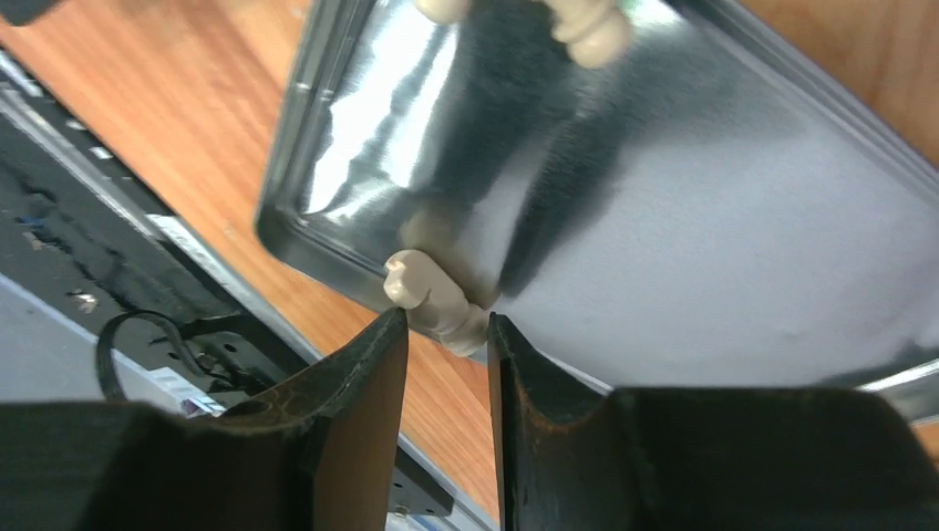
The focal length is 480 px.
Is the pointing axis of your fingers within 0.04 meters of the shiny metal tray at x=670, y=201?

No.

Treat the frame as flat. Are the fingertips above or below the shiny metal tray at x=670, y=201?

Below.

